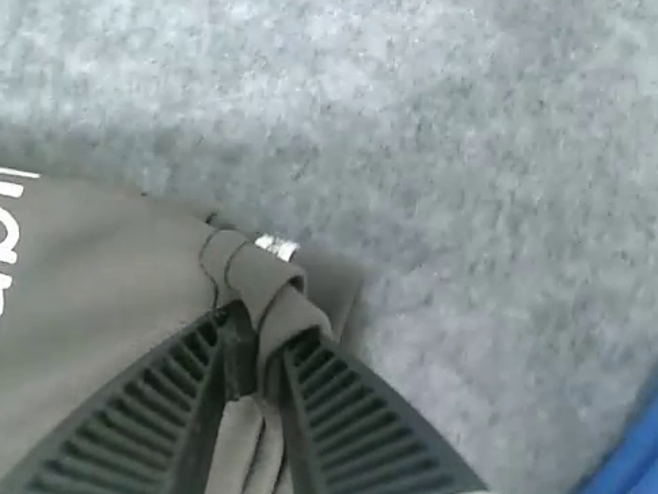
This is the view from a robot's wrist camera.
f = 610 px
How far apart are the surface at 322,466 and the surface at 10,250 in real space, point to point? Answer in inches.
3.8 in
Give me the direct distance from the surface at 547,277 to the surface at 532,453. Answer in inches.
2.0 in
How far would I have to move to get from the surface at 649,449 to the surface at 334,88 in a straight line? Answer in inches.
5.0 in
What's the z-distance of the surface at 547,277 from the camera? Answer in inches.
7.1 in
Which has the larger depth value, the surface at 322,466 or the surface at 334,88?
the surface at 334,88
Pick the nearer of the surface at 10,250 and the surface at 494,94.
the surface at 10,250
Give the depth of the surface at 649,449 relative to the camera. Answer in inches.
6.6 in
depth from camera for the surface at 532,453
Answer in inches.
7.2 in
